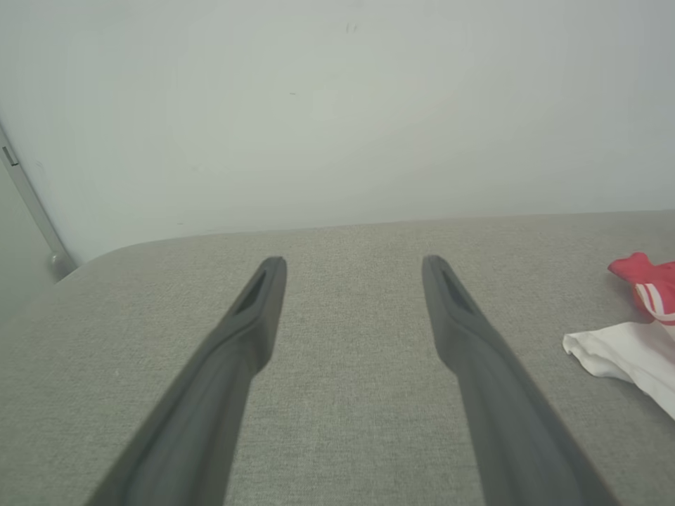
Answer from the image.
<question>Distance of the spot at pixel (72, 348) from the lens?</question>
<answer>Around 12.5 inches</answer>
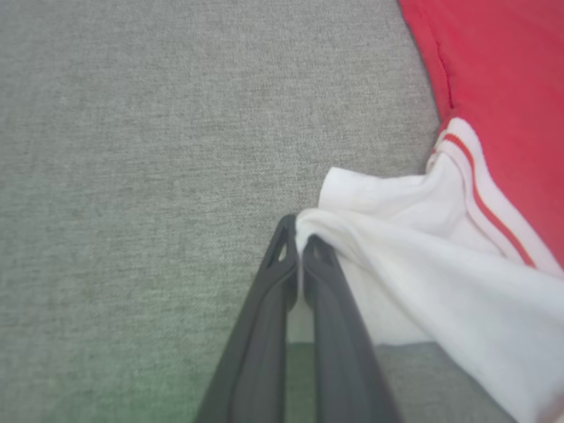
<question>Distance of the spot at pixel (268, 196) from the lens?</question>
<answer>Around 4.3 inches</answer>
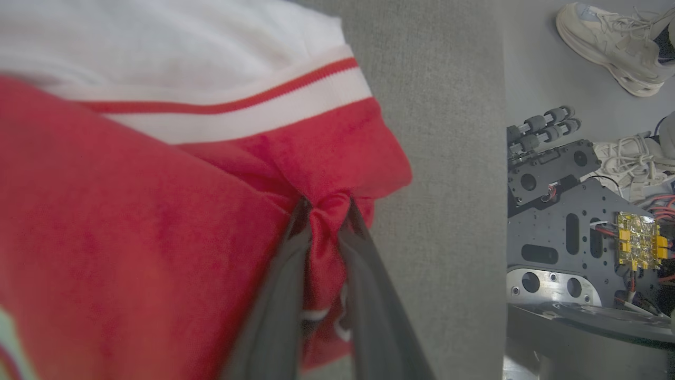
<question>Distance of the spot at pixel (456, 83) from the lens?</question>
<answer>Around 6.0 inches</answer>
